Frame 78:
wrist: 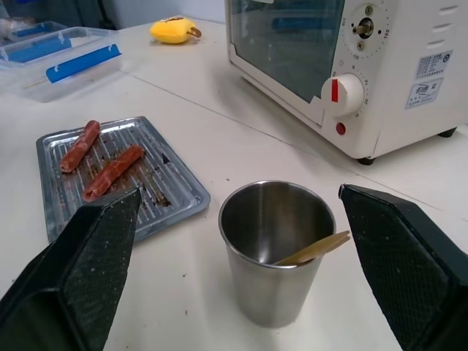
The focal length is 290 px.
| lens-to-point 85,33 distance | 0.609 m |
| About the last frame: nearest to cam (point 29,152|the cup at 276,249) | the cup at 276,249 |
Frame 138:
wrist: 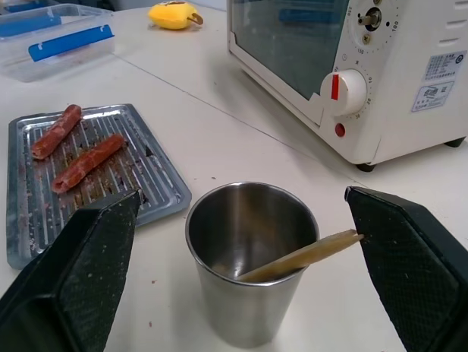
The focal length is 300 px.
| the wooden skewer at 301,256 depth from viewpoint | 0.125 m |
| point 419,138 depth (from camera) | 0.281 m |
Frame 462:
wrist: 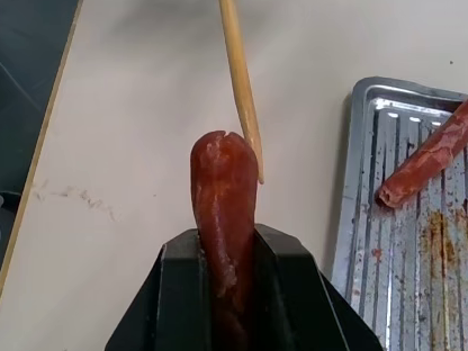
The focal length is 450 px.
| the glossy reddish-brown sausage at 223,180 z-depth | 0.084 m |
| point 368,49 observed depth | 0.297 m |
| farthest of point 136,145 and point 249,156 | point 136,145 |
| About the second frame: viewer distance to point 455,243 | 0.064 m |
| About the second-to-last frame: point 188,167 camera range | 0.305 m |
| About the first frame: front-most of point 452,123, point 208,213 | point 208,213 |
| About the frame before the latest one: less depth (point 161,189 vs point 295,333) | point 295,333 |
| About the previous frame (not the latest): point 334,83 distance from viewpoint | 0.247 m |
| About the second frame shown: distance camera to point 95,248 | 0.068 m |
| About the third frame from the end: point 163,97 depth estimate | 0.481 m |
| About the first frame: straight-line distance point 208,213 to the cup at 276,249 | 0.089 m |
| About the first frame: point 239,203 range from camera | 0.181 m |
